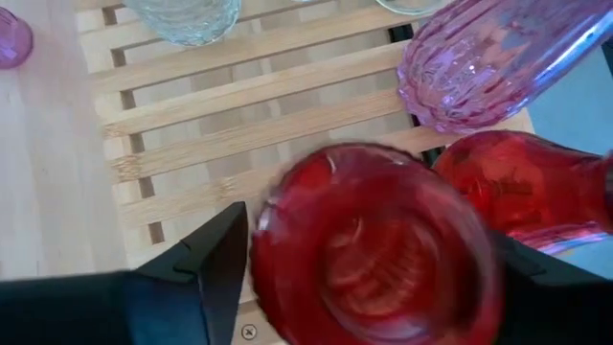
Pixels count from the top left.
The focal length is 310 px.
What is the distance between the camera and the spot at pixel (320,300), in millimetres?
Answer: roughly 71 millimetres
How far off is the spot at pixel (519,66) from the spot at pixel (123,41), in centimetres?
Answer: roughly 21.6 centimetres
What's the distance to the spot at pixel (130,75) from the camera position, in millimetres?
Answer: roughly 188 millimetres
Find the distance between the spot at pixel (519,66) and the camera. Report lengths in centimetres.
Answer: roughly 13.5 centimetres
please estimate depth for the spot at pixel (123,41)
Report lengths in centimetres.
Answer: roughly 18.9 centimetres
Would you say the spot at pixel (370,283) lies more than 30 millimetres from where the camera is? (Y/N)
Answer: Y
